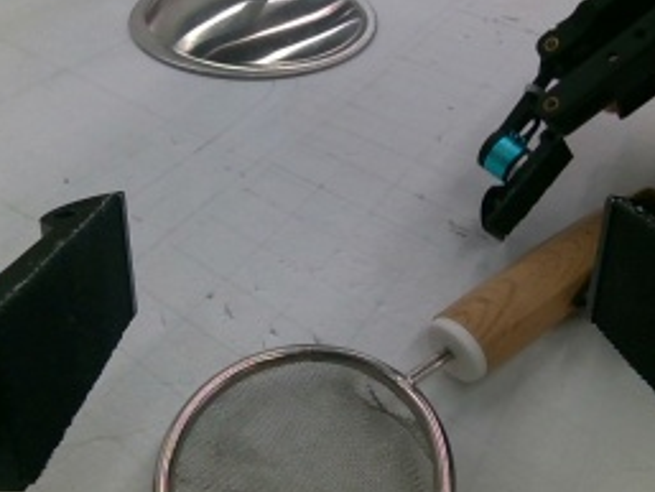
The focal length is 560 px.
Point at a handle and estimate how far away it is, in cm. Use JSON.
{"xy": [518, 304], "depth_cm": 16.4}
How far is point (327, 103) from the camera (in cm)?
27.4
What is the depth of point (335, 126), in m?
0.259
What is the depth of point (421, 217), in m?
0.217
